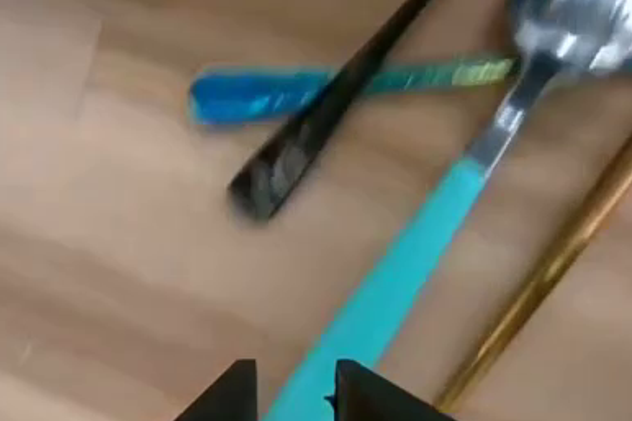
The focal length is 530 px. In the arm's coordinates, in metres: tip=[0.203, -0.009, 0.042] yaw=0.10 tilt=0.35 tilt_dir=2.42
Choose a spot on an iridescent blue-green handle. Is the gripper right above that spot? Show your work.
Iridescent blue-green handle: at (413, 77)
Spot straight below the gripper: (329, 333)
Offset right in the image ≈ 0.022 m
Offset up in the image ≈ 0.074 m
Image right, in the arm's axes = (cos(yaw), sin(yaw)) = (cos(0.10), sin(0.10)) = (0.995, 0.100)
Image up, in the arm's axes = (-sin(yaw), cos(yaw)) = (-0.100, 0.995)
Move = offset right · image right + offset up · image up = 0.022 · (0.995, 0.100) + 0.074 · (-0.100, 0.995) = (0.014, 0.076) m
Goal = tip + move = (0.203, -0.009) + (0.014, 0.076) = (0.217, 0.067) m
Distance to move = √(0.014² + 0.076²) = 0.077 m
Lined up (within 0.02 m)? 0.077 ≥ 0.02, so no
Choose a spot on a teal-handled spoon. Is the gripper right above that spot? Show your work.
Teal-handled spoon: at (406, 289)
Spot straight below the gripper: (329, 333)
Offset right in the image ≈ 0.021 m
Offset up in the image ≈ 0.014 m
Image right, in the arm's axes = (cos(yaw), sin(yaw)) = (cos(0.10), sin(0.10)) = (0.995, 0.100)
Image up, in the arm's axes = (-sin(yaw), cos(yaw)) = (-0.100, 0.995)
Move = offset right · image right + offset up · image up = 0.021 · (0.995, 0.100) + 0.014 · (-0.100, 0.995) = (0.019, 0.016) m
Goal = tip + move = (0.203, -0.009) + (0.019, 0.016) = (0.222, 0.007) m
Distance to move = √(0.019² + 0.016²) = 0.025 m
Lined up (within 0.02 m)? 0.025 ≥ 0.02, so no
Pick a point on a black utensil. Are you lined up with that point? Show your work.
Black utensil: at (333, 107)
Spot straight below the gripper: (329, 333)
Offset right in the image ≈ 0.000 m
Offset up in the image ≈ 0.066 m
Image right, in the arm's axes = (cos(yaw), sin(yaw)) = (cos(0.10), sin(0.10)) = (0.995, 0.100)
Image up, in the arm's axes = (-sin(yaw), cos(yaw)) = (-0.100, 0.995)
Move = offset right · image right + offset up · image up = 0.000 · (0.995, 0.100) + 0.066 · (-0.100, 0.995) = (-0.007, 0.066) m
Goal = tip + move = (0.203, -0.009) + (-0.007, 0.066) = (0.196, 0.057) m
Distance to move = √((-0.007)² + 0.066²) = 0.066 m
Lined up (within 0.02 m)? 0.066 ≥ 0.02, so no
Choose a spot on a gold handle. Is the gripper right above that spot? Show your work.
Gold handle: at (588, 223)
Spot straight below the gripper: (329, 333)
Offset right in the image ≈ 0.069 m
Offset up in the image ≈ 0.032 m
Image right, in the arm's axes = (cos(yaw), sin(yaw)) = (cos(0.10), sin(0.10)) = (0.995, 0.100)
Image up, in the arm's axes = (-sin(yaw), cos(yaw)) = (-0.100, 0.995)
Move = offset right · image right + offset up · image up = 0.069 · (0.995, 0.100) + 0.032 · (-0.100, 0.995) = (0.065, 0.039) m
Goal = tip + move = (0.203, -0.009) + (0.065, 0.039) = (0.268, 0.030) m
Distance to move = √(0.065² + 0.039²) = 0.076 m
Lined up (within 0.02 m)? 0.076 ≥ 0.02, so no
